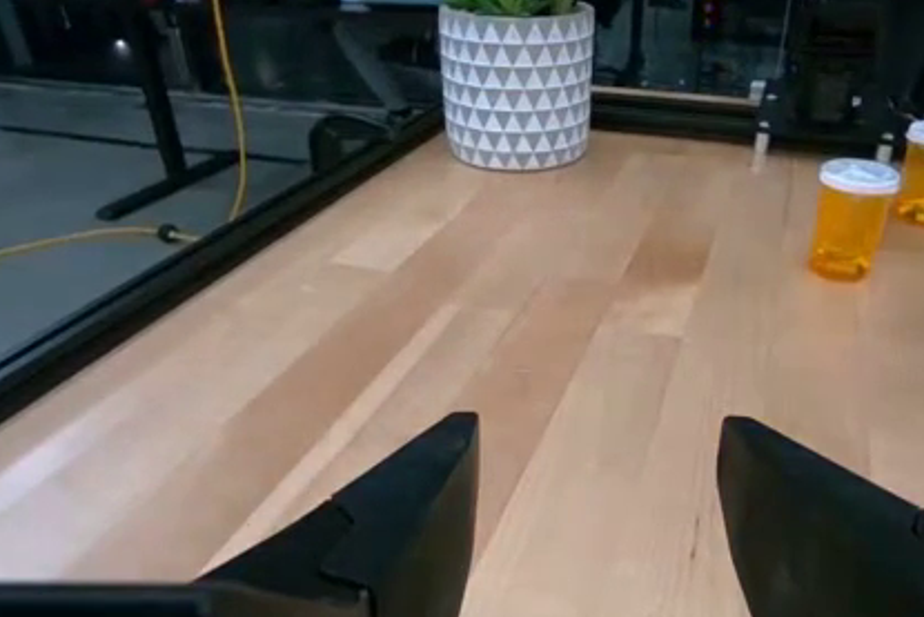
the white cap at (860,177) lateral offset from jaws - Right: 7.3 inches
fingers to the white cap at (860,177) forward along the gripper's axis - 13.6 inches
